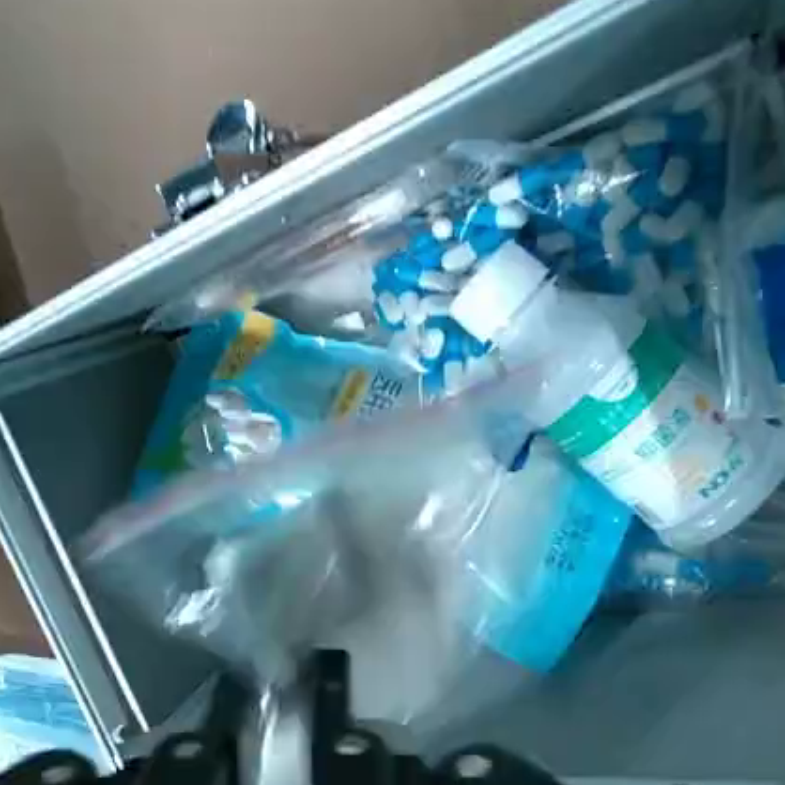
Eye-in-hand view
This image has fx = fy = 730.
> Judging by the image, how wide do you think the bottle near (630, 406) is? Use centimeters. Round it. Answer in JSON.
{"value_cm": 4}
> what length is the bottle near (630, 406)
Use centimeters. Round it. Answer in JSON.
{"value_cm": 10}
